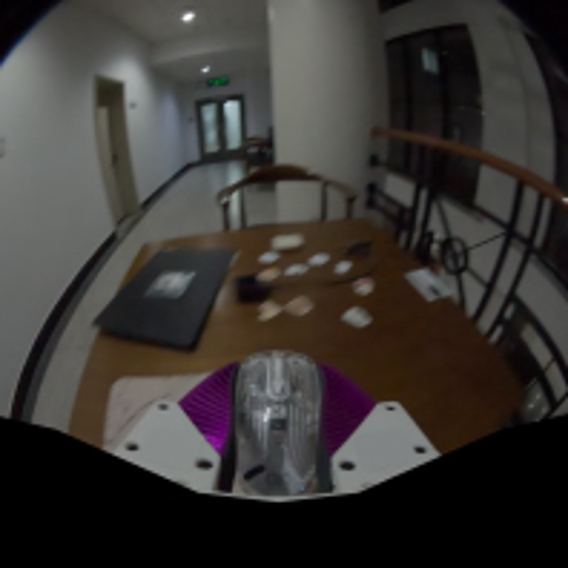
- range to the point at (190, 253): 0.60 metres
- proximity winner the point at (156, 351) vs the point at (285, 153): the point at (156, 351)
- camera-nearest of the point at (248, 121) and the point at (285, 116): the point at (285, 116)
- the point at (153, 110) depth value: 3.33 metres
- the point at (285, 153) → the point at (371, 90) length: 0.76 metres
